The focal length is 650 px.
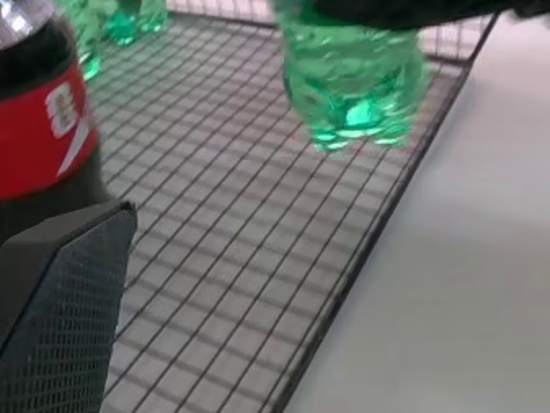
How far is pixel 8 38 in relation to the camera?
185mm

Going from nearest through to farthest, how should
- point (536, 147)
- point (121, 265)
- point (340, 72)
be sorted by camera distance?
1. point (121, 265)
2. point (340, 72)
3. point (536, 147)

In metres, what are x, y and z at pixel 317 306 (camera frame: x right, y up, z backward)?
(0.016, -0.037, -0.246)

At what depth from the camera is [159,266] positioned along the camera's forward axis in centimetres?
26.4

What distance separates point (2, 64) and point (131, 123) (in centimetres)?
16.0

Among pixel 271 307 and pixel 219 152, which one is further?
pixel 219 152

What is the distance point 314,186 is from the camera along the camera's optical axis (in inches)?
11.73

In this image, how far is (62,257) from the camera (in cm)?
7.7

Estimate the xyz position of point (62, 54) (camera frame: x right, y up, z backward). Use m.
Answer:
(-0.066, 0.047, -0.198)

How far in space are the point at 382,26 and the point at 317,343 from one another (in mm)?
113

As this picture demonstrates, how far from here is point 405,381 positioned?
219mm

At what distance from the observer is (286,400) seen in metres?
0.22

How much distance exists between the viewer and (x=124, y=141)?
330mm

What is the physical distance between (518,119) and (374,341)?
0.551 ft

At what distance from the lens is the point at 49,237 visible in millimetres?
82

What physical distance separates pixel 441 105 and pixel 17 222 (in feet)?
0.74

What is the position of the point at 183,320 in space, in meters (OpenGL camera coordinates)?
(-0.034, -0.042, -0.243)

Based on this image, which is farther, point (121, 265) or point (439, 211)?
point (439, 211)

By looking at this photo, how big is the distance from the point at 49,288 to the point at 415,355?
0.17 metres

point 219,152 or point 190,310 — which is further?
point 219,152

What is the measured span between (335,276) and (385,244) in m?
0.03

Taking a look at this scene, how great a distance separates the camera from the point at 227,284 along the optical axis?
0.26m

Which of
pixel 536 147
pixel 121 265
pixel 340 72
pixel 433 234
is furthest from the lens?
pixel 536 147
